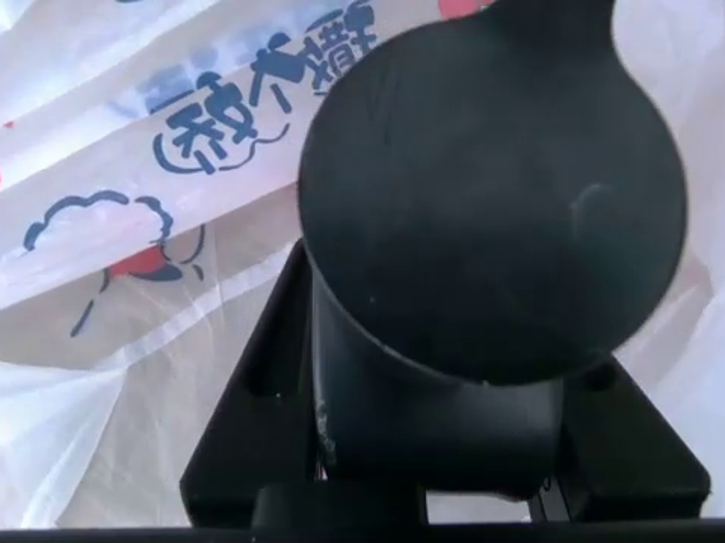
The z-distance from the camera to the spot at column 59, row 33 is 0.133 m.
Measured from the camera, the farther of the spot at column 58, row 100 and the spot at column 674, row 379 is the spot at column 674, row 379.
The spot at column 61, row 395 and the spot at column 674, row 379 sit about 0.246 m from each other.
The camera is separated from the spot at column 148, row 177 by 0.163 m.
